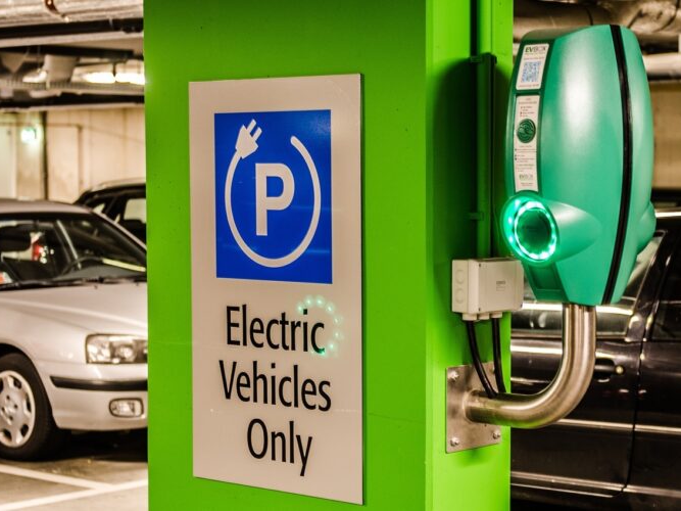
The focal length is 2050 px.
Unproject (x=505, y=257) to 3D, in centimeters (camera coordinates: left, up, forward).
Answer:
(-42, 0, 523)

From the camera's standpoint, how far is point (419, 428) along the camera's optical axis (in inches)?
198

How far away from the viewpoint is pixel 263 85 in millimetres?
5358

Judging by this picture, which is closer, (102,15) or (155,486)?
(155,486)

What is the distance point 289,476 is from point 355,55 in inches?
44.6

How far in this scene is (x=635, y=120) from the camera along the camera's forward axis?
15.1 feet

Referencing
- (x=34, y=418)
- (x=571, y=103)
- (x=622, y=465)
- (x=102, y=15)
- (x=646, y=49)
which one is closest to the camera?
(x=571, y=103)

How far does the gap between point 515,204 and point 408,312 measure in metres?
0.51

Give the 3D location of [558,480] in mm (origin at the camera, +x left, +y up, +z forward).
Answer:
(-982, -1011, 9198)

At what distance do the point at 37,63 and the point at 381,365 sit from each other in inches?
880

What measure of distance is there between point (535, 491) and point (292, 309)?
421 cm

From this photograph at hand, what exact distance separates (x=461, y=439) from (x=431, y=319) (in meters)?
0.36

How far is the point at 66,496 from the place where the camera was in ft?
36.7

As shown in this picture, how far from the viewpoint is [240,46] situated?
5.46 meters

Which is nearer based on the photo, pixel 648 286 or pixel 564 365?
pixel 564 365

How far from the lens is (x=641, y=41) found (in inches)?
918

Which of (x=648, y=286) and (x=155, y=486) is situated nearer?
(x=155, y=486)

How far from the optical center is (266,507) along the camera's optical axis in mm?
5495

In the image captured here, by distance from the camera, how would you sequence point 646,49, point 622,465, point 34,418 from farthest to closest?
point 646,49 > point 34,418 > point 622,465

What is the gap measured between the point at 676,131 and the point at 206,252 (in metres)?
18.5

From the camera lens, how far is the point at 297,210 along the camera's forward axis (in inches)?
208

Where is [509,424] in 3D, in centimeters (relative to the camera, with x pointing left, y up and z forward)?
(-42, -42, 510)

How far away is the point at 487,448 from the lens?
5362mm
